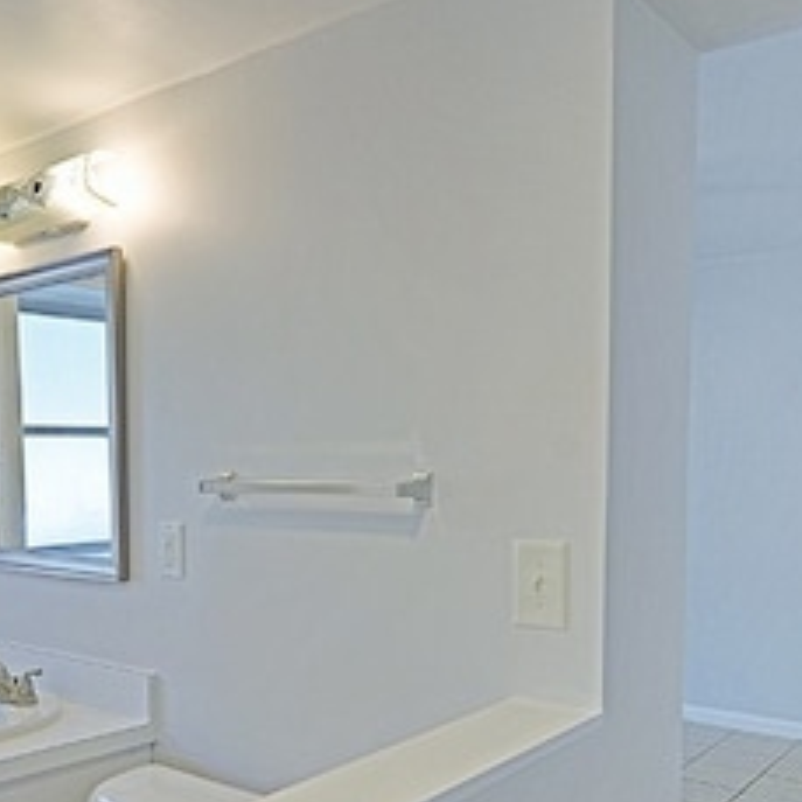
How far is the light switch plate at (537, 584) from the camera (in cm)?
155.8
